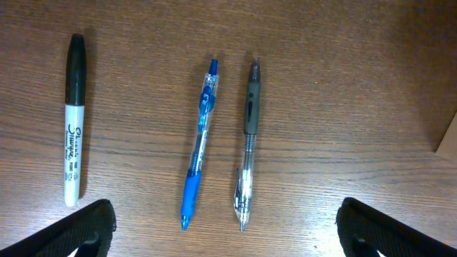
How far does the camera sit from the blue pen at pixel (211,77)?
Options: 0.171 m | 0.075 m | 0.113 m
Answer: 0.171 m
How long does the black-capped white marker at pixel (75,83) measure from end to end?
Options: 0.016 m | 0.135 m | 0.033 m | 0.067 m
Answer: 0.135 m
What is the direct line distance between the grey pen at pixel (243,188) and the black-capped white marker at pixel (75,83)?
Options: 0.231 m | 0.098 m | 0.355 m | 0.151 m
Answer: 0.151 m
